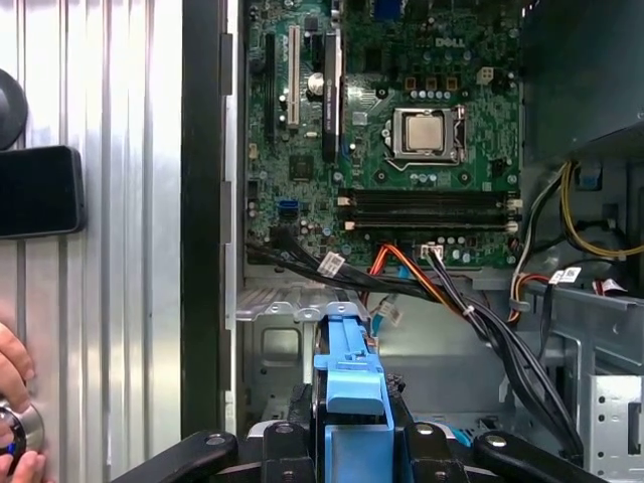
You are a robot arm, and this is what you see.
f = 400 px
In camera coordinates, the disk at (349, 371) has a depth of thirteen centimetres.
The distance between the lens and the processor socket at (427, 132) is thirty-five centimetres.
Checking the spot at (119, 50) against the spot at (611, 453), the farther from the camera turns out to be the spot at (119, 50).
